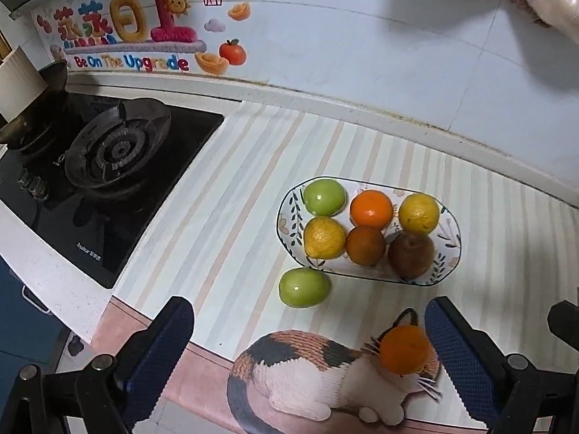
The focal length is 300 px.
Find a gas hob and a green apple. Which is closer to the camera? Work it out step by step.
Gas hob: at (110, 170), depth ≈ 47.7 cm
Green apple: at (324, 196), depth ≈ 41.9 cm
Depths: 41.9 < 47.7
Closer: green apple
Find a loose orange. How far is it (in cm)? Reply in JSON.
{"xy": [405, 351], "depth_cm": 31.5}
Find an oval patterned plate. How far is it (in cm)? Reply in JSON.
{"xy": [451, 234], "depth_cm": 42.8}
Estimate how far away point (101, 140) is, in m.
0.522
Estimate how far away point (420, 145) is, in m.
0.556
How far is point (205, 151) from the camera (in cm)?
53.5
